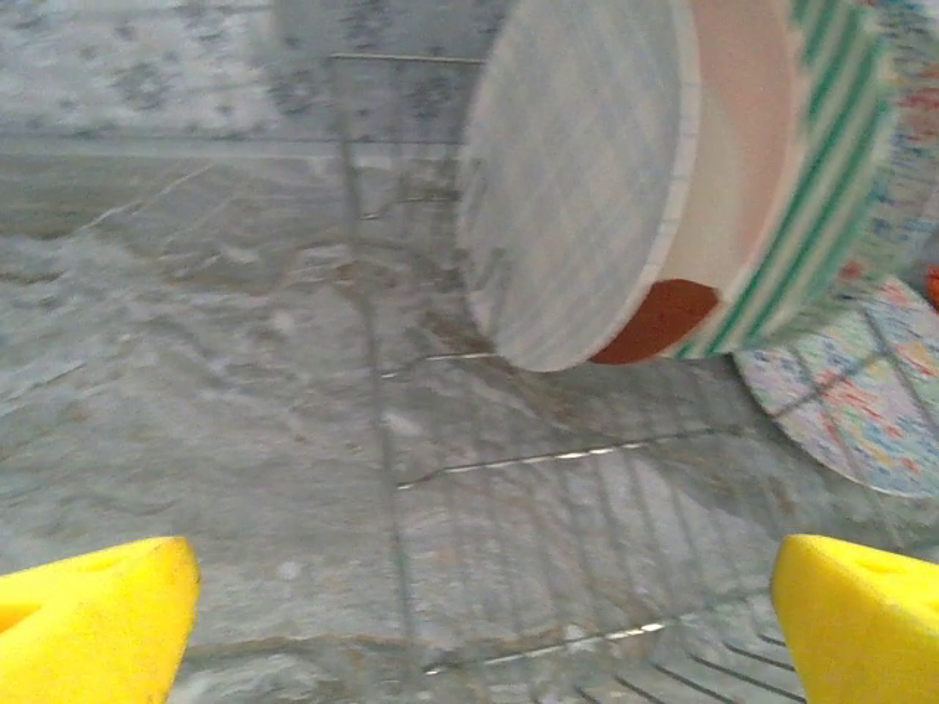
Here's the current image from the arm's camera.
[INFO] the plate seen at <578, 160> vertical misalignment, end effector frame: up: 2.9 centimeters
[INFO] forward distance from fingertips along the tool axis to the plate seen at <578, 160>: 28.1 centimeters
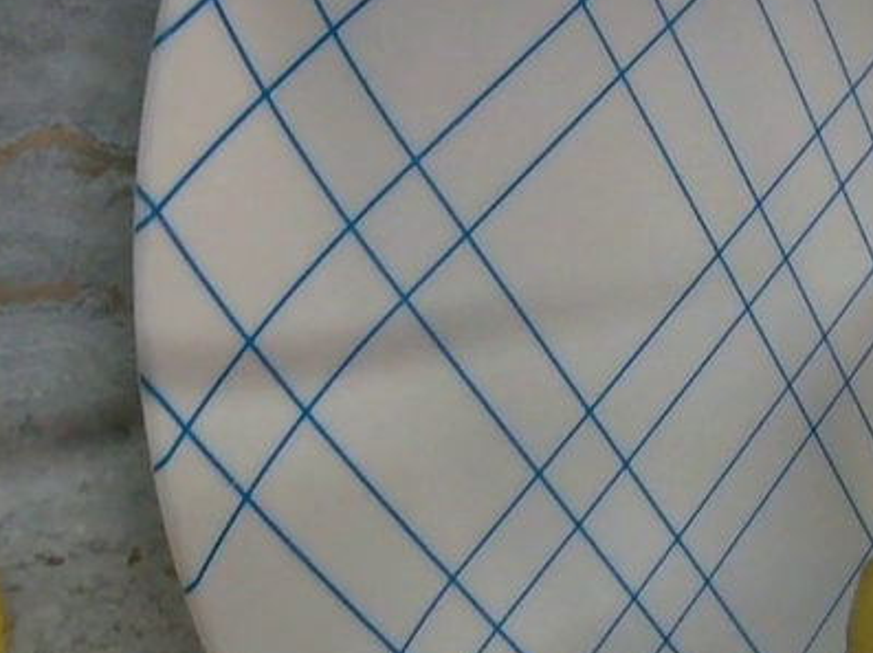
[INFO] the plate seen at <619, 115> vertical misalignment, end effector frame: up: 3.8 centimeters
[INFO] forward distance from fingertips along the tool axis to the plate: 6.0 centimeters
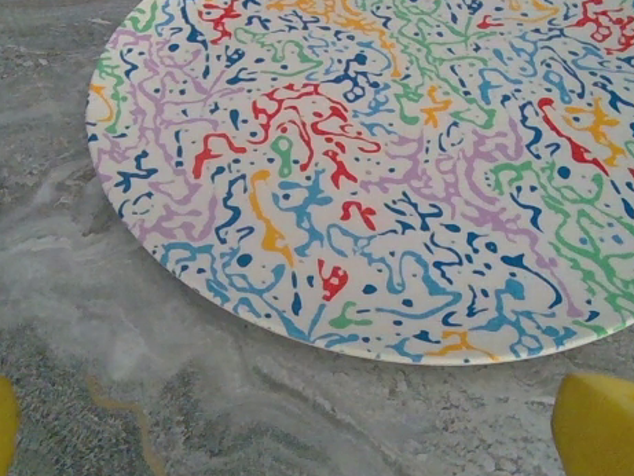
[INFO] the multicolour floral plate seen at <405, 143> vertical misalignment, end effector frame: up: 0.2 centimeters
[INFO] forward distance from fingertips along the tool axis to the multicolour floral plate: 13.1 centimeters
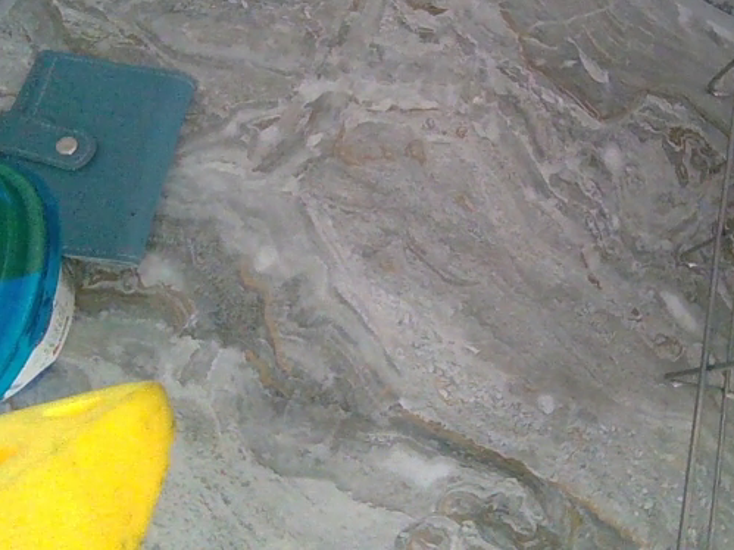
[INFO] forward distance from fingertips along the tool axis to the teal wallet: 20.6 centimeters
